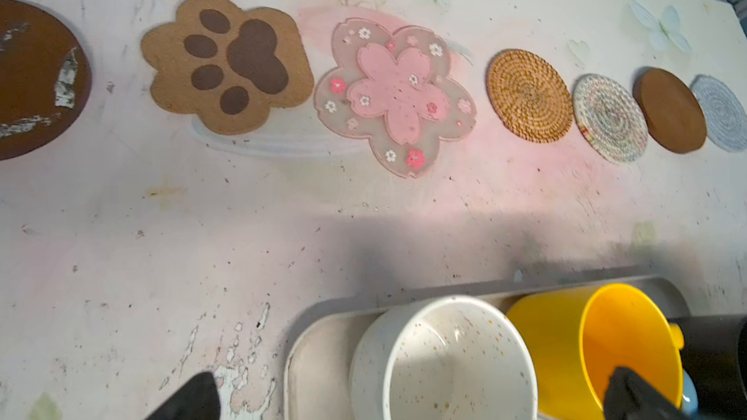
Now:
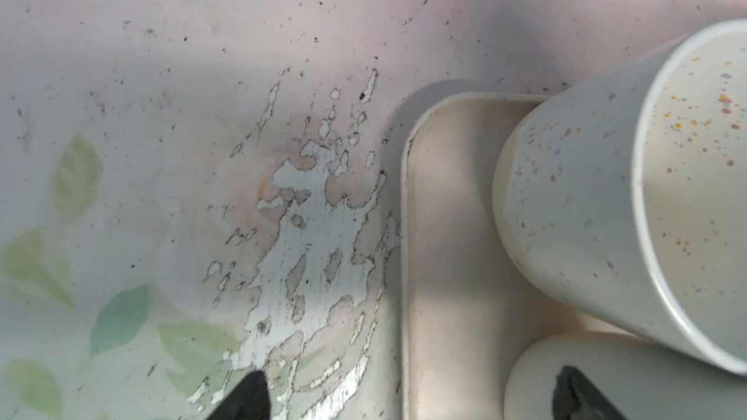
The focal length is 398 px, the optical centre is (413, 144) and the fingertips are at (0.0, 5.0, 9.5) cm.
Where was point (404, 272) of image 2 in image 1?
out of view
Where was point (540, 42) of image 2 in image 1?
[383, 263]
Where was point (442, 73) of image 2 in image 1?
[315, 297]
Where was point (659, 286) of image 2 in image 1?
out of view
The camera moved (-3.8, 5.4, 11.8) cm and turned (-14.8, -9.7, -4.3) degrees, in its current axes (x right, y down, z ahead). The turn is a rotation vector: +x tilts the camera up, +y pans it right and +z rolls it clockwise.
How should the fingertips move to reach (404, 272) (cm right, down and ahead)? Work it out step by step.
Match in image 1: out of view, so can't triangulate
Depth ≈ 17.3 cm
Right of the camera ≈ -0.4 cm
Down from the camera ≈ 5.2 cm
From the fingertips = (right, down, depth) - fingertips = (-0.4, 5.2, 17.3) - (0.0, 5.0, 9.5) = (-0.4, 0.2, 7.8) cm
Between the fingers? no
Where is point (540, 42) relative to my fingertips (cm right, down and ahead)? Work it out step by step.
Match in image 1: (383, 263)
Lens distortion: small, but non-square pixels can throw off triangulation
Depth ≈ 20.6 cm
Right of the camera ≈ 6.6 cm
Down from the camera ≈ -5.0 cm
From the fingertips = (right, down, depth) - fingertips = (6.6, -5.0, 20.6) - (0.0, 5.0, 9.5) = (6.6, -10.0, 11.1) cm
Between the fingers? no
